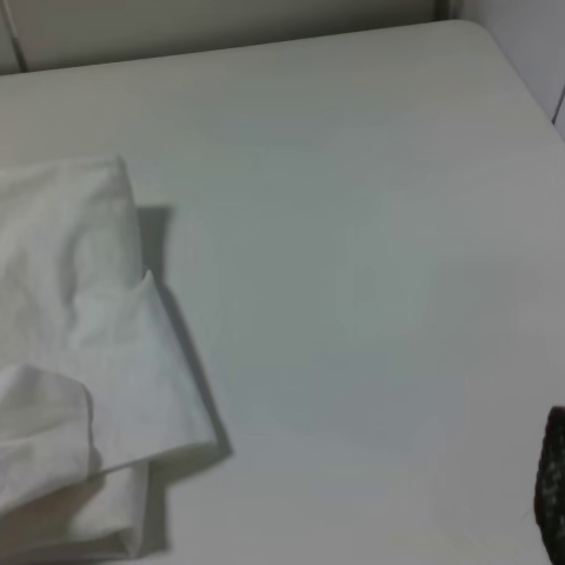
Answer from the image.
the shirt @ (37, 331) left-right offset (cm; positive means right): -13.0
